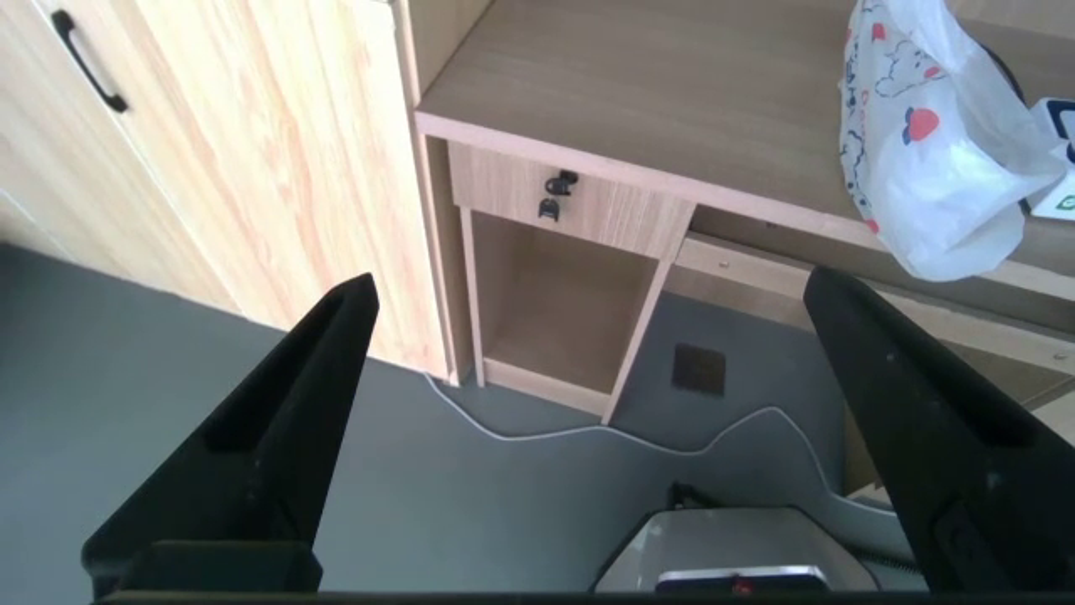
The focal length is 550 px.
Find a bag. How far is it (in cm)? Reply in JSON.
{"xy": [933, 143], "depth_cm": 42.9}
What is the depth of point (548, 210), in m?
0.625
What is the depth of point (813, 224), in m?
0.549
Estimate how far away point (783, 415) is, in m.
1.159
